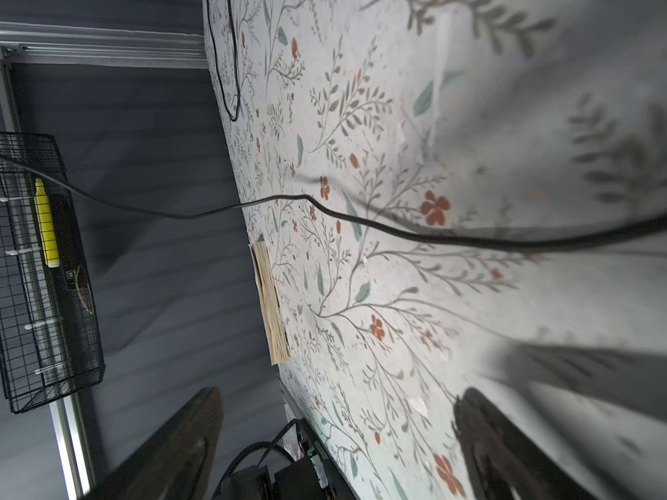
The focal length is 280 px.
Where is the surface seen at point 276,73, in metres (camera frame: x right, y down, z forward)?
(-0.049, -0.143, 0.239)

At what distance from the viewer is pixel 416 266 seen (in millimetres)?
126

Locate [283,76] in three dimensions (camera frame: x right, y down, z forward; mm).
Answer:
(-40, -132, 225)

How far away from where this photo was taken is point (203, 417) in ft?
0.283

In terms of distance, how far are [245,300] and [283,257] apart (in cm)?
34.3

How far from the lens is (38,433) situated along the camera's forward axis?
510 millimetres

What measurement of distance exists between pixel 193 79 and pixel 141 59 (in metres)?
0.102

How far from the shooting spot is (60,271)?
1.389 ft

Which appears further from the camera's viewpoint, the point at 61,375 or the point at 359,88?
the point at 61,375

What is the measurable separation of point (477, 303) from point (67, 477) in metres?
0.742

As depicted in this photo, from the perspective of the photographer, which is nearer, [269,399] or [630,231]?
[630,231]

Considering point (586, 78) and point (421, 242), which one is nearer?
point (586, 78)

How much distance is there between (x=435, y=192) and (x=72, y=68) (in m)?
0.804

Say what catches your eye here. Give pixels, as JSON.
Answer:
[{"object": "cable", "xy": [430, 238]}]

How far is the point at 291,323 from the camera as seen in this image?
15.79 inches

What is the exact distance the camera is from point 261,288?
0.454 m

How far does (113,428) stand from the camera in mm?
552

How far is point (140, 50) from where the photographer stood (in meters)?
0.607
